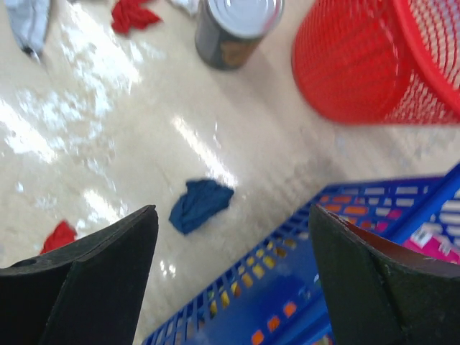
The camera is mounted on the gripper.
Q1. On a round trip from its current spot to the red scrap located at (128, 14) and back, does the gripper's return leg head left in the camera view?
A1. no

Q2. Which half of the frame is the better place to drop a tool that must not touch the red scrap located at (128, 14), left or right?
A2. right

Q3. I want a half-size crop that excludes the part of the basket located at (376, 61). Which half do I discard, right or left?
A3. right

Q4. Zoomed in at the top of this image and scrolling down, which of the red scrap located at (128, 14) or the dark blue scrap located at (206, 197) comes into view first?
A4. the red scrap

